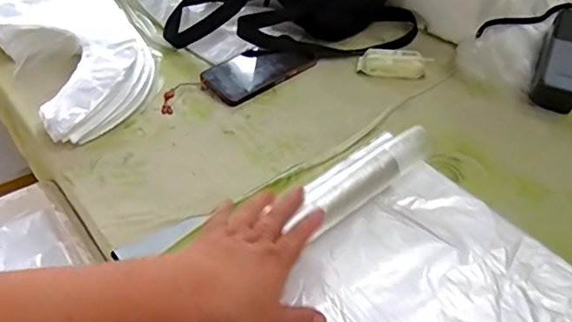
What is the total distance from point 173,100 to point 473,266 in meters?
0.43

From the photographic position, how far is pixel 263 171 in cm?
60.5

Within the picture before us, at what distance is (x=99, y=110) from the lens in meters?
0.65

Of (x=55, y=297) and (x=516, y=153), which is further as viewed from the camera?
(x=516, y=153)

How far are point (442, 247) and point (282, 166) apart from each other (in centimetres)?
20.1

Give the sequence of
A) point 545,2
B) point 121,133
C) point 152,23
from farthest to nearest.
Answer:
point 152,23, point 545,2, point 121,133

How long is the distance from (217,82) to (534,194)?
415 millimetres

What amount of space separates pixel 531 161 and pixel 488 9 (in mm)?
255

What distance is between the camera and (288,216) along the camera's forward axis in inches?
19.13

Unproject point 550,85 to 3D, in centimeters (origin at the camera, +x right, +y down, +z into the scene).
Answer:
(32.1, -9.1, 65.3)

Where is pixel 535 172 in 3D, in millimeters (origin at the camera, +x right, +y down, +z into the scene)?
(278, 13, 597)

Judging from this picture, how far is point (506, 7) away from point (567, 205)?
336 millimetres

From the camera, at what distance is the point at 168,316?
0.34 metres

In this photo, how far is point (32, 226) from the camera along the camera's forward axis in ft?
2.03

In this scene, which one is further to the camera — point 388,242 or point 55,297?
point 388,242

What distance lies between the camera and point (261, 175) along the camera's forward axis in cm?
59.9

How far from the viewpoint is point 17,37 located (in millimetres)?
776

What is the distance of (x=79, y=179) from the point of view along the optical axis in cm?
60.0

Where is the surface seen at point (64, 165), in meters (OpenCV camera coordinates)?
(-0.269, 0.005, 0.617)

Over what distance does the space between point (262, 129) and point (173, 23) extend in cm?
28.4

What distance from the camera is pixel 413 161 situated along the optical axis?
1.863 ft

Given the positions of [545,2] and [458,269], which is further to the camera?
[545,2]

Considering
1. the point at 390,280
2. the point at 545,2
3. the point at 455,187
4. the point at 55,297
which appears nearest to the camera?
the point at 55,297
